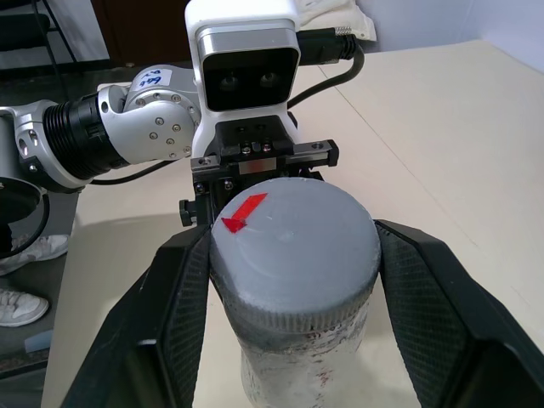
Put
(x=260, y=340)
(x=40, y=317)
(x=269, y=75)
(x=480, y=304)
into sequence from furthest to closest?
(x=40, y=317), (x=269, y=75), (x=260, y=340), (x=480, y=304)

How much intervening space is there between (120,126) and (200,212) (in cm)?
10.4

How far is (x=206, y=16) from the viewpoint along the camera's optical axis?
0.13 meters

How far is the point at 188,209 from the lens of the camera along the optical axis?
19.4 cm

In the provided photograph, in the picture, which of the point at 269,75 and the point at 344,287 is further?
the point at 269,75

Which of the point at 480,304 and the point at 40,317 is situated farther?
the point at 40,317

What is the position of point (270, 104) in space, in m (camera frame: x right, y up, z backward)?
(0.005, 0.050, -0.174)

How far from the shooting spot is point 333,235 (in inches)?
3.68

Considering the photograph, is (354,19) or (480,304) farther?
(354,19)

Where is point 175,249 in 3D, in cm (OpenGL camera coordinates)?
(-2.0, -1.1, -7.8)

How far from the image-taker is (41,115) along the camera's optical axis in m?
0.23

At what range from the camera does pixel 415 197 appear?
0.40 meters

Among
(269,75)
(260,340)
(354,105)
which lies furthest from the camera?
(354,105)

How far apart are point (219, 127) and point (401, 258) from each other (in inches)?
4.65

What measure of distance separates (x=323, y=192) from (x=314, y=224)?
0.01m

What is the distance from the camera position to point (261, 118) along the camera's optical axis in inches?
7.04

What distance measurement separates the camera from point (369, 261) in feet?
0.29

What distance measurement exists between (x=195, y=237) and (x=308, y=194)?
0.04 m

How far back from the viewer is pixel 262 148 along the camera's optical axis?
163mm

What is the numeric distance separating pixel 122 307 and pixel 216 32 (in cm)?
11.0

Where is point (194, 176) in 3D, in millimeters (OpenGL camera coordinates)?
(-32, 12, -162)

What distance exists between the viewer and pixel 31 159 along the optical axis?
23.2 centimetres
